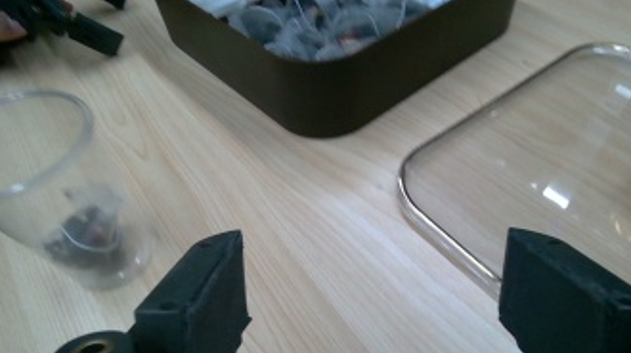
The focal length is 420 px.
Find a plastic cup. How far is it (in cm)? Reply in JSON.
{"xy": [48, 189], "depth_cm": 16.5}
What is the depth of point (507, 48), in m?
0.36
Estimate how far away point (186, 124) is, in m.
0.32
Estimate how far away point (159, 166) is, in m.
0.30
